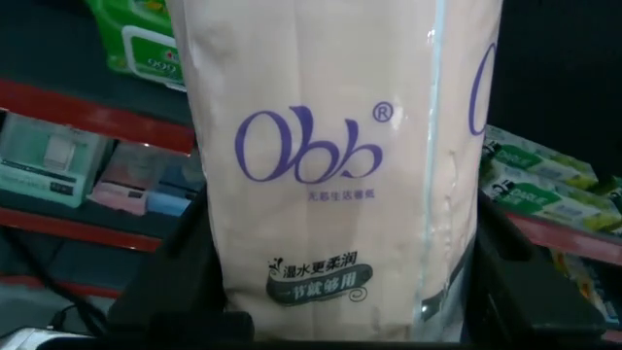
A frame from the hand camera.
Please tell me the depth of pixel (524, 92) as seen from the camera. approx. 67.2 centimeters
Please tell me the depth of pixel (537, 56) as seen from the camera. approx. 61.9 centimeters
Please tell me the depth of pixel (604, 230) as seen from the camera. approx. 49.9 centimeters
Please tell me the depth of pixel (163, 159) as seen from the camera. approx. 76.9 centimeters
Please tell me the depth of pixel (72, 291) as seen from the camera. approx. 93.9 centimeters
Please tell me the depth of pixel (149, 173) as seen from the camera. approx. 74.7 centimeters
